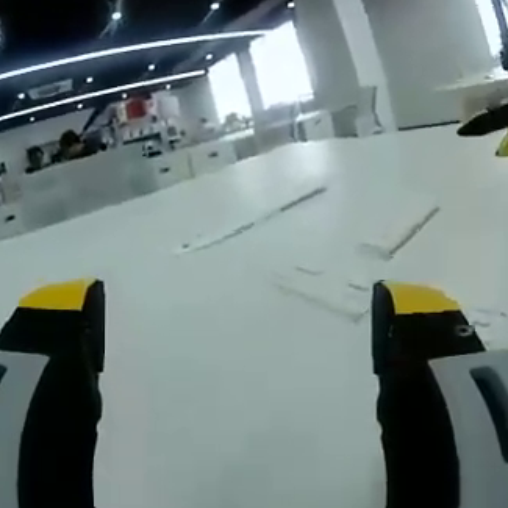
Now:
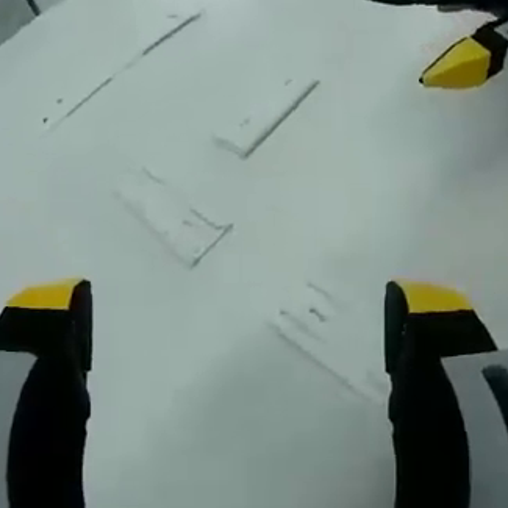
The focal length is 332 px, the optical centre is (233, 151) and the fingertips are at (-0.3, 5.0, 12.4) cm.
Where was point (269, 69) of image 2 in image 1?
[397, 208]
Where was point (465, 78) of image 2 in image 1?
out of view
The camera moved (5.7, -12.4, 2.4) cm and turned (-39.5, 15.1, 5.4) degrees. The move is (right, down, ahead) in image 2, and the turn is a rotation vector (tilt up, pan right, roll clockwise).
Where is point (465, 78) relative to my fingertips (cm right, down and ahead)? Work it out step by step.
Match in image 1: out of view, so can't triangulate
Estimated depth ~ 16.0 cm
Right of the camera ~ 13.9 cm
Down from the camera ~ -4.3 cm
Offset = (right, down, depth) - fingertips = (13.9, -4.3, 16.0) - (-0.3, 5.0, 12.4) = (14.2, -9.3, 3.6) cm
Between the fingers? no
